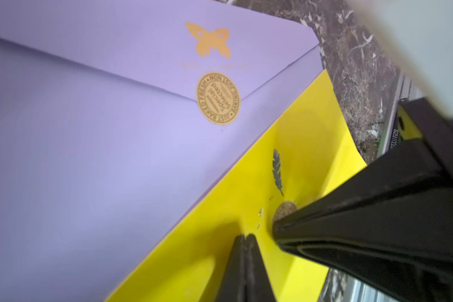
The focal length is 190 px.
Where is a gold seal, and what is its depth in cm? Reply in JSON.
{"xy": [218, 98], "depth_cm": 9.8}
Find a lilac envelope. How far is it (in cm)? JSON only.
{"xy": [101, 151], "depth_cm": 6.8}
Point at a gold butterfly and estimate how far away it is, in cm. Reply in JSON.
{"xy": [210, 39], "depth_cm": 10.1}
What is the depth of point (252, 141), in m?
0.109
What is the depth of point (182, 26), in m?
0.093
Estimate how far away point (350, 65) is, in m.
0.212
